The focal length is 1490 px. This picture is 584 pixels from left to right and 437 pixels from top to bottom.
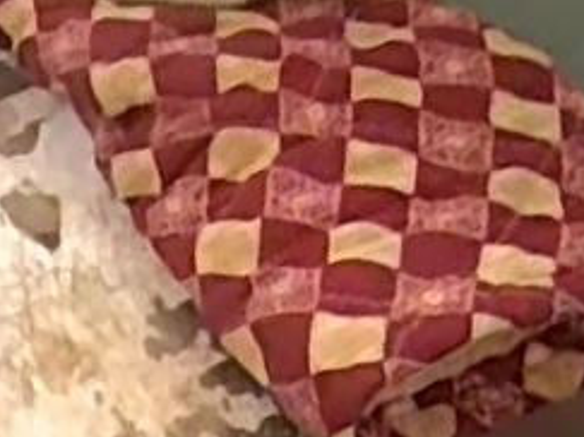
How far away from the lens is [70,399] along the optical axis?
0.442 meters

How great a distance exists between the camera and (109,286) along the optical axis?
47.7cm

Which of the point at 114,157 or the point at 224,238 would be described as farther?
the point at 114,157

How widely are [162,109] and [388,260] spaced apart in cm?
10.0

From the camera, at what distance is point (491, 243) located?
43.0 cm

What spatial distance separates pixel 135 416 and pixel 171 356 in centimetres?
2.6

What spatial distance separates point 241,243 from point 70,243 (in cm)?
7.6

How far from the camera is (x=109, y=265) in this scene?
0.484m

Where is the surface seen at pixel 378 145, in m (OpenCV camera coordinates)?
(0.027, -0.023, 0.466)

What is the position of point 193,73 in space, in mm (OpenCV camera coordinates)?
(-32, -47, 486)

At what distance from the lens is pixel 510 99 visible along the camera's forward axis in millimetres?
481

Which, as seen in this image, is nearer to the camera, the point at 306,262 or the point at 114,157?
the point at 306,262

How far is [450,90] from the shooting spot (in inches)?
19.17

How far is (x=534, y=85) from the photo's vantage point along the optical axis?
49.6 cm

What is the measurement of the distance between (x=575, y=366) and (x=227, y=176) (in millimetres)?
122

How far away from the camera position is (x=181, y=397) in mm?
446

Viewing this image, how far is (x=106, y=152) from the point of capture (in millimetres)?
503

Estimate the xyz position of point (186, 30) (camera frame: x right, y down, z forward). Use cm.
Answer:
(-3.6, -6.4, 50.7)

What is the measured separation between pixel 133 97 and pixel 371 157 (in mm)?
84

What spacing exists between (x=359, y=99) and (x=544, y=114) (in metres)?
0.058
